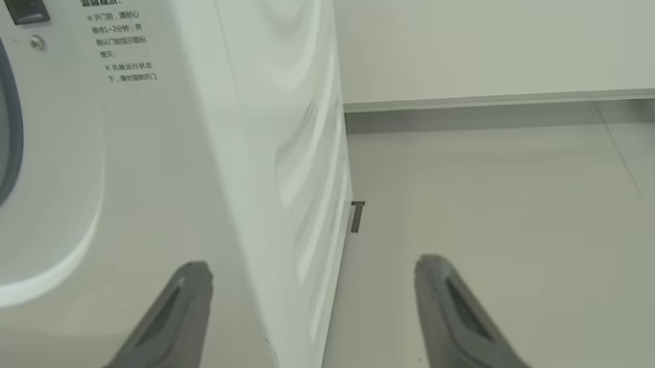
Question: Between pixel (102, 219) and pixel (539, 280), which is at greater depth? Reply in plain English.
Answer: That would be pixel (539, 280).

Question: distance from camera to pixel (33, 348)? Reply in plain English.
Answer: 467 mm.

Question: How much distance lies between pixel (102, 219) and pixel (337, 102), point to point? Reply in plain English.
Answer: They're about 385 mm apart.

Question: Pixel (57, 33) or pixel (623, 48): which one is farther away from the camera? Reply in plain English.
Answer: The farther one is pixel (623, 48).

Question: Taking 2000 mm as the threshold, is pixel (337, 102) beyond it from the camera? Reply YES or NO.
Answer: NO

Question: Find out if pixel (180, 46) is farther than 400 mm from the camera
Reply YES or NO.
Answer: NO

